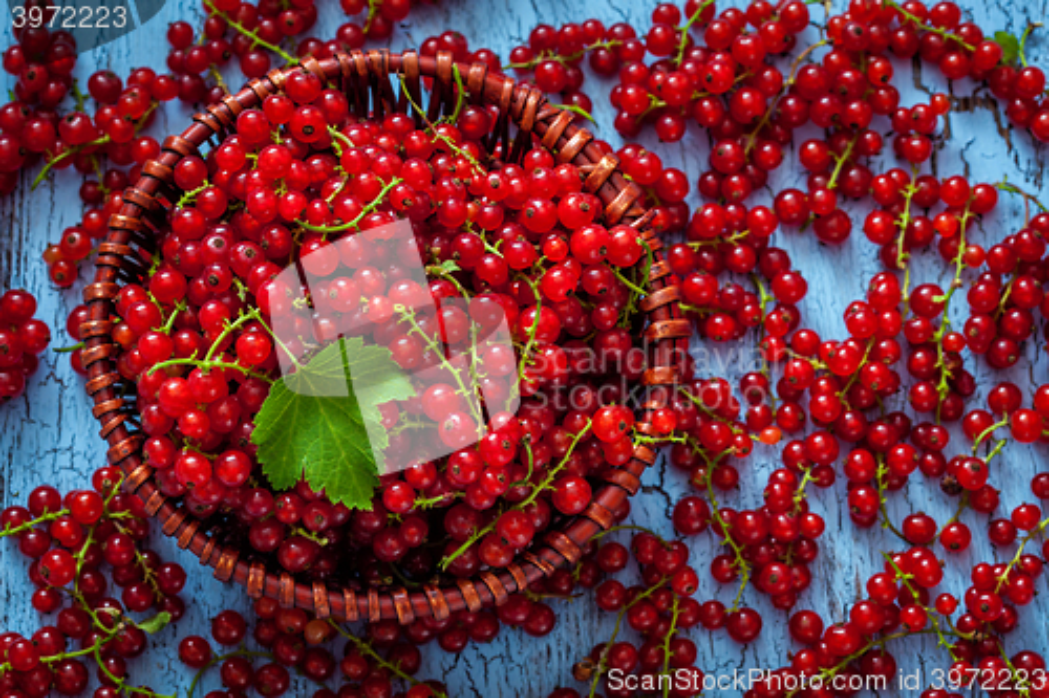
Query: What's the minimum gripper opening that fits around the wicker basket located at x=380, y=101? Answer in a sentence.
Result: For the wicker basket located at x=380, y=101, the width is 16.0 centimetres.
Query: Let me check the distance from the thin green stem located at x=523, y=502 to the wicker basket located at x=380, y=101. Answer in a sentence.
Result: A string stretched from the thin green stem located at x=523, y=502 to the wicker basket located at x=380, y=101 would measure 12.8 centimetres.
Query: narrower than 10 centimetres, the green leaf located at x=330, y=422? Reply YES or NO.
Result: YES
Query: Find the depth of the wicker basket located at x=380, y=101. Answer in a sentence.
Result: Measured from the camera, the wicker basket located at x=380, y=101 is 40.8 centimetres away.
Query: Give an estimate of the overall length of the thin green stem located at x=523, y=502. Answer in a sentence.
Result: Based on the photo, the length of the thin green stem located at x=523, y=502 is estimated at 5.4 centimetres.
